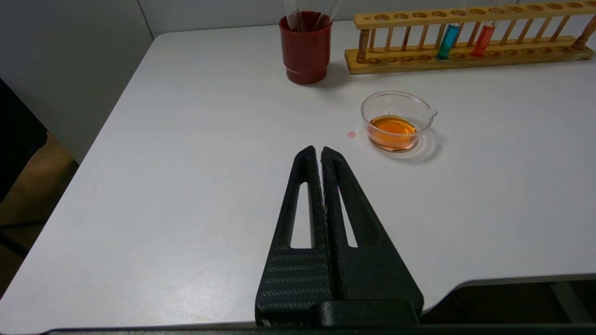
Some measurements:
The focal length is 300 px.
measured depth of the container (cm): 41.9
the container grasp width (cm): 8.8
